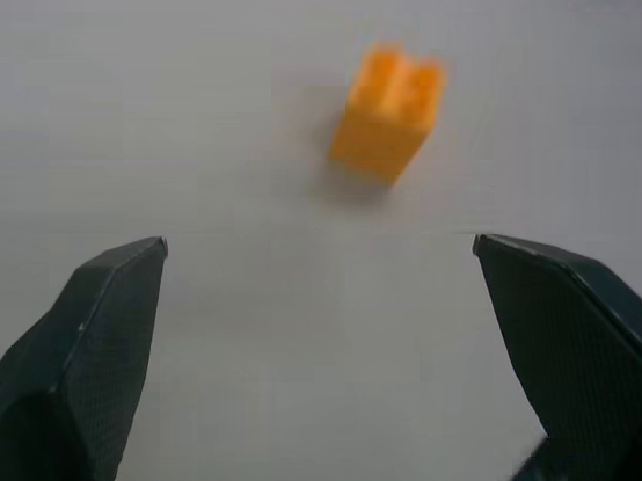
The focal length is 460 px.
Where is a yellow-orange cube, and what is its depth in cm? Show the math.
Position in the image: (393, 100)
Edge pixels: (368, 173), (409, 59)
Apparent size = √((409 − 368)² + (173 − 59)²) = 121 px
Physical size ≈ 4.4 cm
Distance = focal length × physical size / apparent size = 460 × 4.4 / 121 = 16.7 cm
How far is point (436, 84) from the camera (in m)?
0.16
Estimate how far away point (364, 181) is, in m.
0.17
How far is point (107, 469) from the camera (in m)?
0.07
